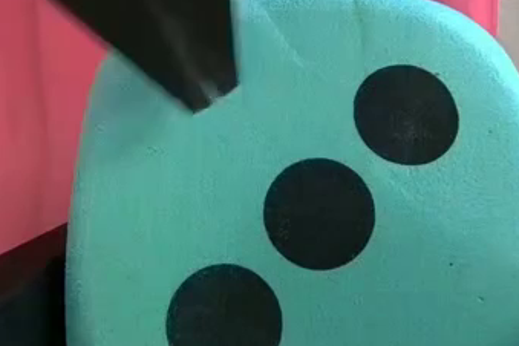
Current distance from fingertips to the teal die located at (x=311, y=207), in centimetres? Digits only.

3.6

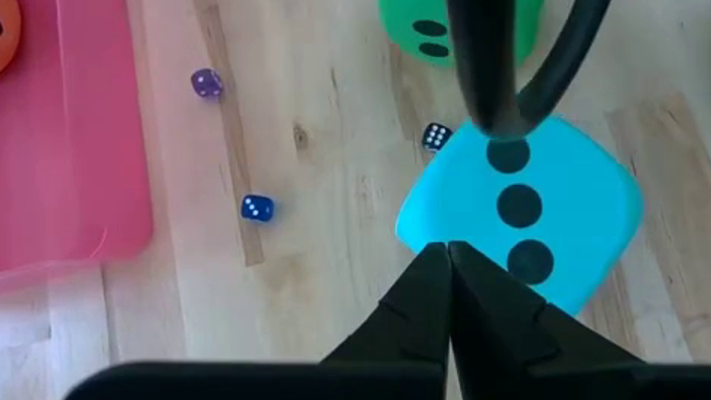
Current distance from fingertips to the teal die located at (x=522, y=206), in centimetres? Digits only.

8.4

